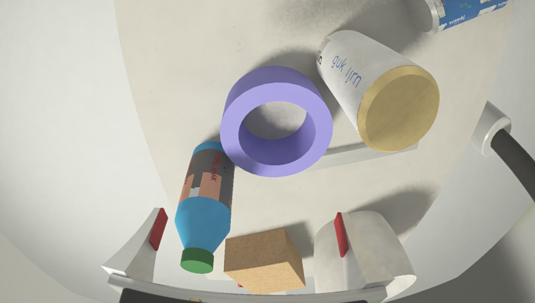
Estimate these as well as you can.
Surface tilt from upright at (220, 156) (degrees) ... 0
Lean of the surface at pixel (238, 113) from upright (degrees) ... 90
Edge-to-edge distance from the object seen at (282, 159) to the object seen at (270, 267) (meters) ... 0.174
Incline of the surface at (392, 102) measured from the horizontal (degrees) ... 0
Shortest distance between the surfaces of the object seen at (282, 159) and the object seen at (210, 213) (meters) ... 0.018
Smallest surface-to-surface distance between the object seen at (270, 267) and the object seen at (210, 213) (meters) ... 0.157
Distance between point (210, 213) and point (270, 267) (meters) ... 0.216
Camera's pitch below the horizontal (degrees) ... 52
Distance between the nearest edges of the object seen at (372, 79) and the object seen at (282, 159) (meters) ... 0.011
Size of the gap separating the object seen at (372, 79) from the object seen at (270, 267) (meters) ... 0.265
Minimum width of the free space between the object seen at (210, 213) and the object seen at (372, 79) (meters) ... 0.140
